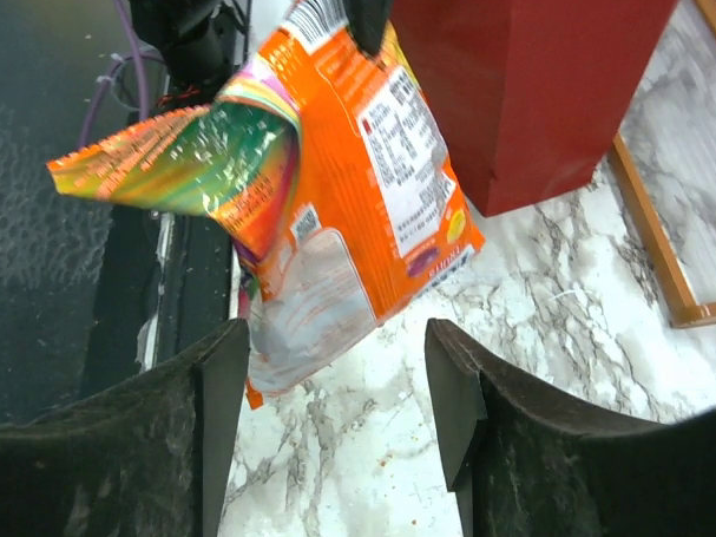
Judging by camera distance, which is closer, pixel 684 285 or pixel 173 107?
pixel 684 285

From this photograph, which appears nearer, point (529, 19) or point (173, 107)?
point (529, 19)

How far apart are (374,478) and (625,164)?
0.359 m

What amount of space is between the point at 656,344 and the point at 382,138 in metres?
0.352

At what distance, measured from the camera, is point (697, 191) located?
0.445 metres

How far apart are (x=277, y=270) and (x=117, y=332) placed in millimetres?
325

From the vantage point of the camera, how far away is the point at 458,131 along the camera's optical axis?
393 mm

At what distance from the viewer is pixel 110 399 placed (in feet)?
0.273

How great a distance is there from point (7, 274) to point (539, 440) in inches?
20.88

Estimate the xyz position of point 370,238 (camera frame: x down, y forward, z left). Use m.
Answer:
(-0.011, 0.179, -0.005)

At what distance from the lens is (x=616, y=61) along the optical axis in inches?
12.68

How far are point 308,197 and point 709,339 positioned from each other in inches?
15.86

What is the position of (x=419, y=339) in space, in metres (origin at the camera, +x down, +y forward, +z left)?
(0.062, 0.405, -0.053)

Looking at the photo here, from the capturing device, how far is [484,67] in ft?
1.029

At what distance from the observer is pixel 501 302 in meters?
0.414

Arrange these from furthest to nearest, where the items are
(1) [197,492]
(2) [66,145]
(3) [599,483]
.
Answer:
(2) [66,145] → (1) [197,492] → (3) [599,483]

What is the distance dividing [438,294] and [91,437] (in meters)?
0.374

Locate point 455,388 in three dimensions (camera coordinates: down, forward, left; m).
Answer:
(0.029, 0.111, -0.024)

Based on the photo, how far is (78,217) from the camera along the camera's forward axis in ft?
1.533

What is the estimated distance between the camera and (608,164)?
46.1cm

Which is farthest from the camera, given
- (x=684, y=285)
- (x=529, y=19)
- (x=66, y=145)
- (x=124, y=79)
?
(x=124, y=79)

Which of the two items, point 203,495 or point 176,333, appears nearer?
point 203,495

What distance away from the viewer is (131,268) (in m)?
0.443
